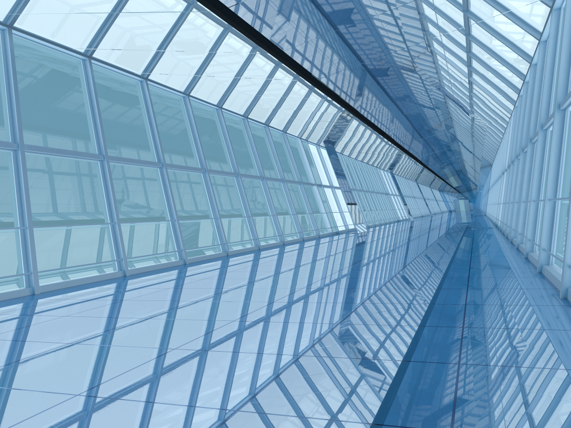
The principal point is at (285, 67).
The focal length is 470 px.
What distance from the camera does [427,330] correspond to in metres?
3.69

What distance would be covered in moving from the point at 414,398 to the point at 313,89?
27.4 ft

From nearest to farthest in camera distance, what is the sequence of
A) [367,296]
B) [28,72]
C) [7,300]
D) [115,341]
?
[115,341]
[367,296]
[7,300]
[28,72]

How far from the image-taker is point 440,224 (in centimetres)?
2695

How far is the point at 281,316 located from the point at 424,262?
474 centimetres

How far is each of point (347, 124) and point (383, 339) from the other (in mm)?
12276

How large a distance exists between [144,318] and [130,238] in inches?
1567

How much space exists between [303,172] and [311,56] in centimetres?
3226

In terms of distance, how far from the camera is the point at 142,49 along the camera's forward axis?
9011mm

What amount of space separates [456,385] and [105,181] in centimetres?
826

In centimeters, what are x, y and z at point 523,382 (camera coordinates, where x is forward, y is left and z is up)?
(251, -126, -168)

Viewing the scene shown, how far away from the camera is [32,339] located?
4.07m

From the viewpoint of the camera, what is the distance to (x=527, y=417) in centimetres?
210

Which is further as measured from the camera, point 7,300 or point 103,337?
point 7,300

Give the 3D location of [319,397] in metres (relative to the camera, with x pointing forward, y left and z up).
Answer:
(2.46, -0.18, -1.72)

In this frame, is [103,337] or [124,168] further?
[124,168]

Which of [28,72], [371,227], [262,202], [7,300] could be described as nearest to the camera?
[7,300]

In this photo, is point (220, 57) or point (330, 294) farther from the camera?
point (220, 57)

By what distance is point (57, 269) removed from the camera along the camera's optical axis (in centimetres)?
744

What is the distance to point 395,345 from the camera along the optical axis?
10.9 feet

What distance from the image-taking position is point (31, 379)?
9.83ft

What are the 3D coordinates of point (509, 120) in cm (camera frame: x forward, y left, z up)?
(2082, -990, -234)

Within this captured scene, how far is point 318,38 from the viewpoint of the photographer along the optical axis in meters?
7.85
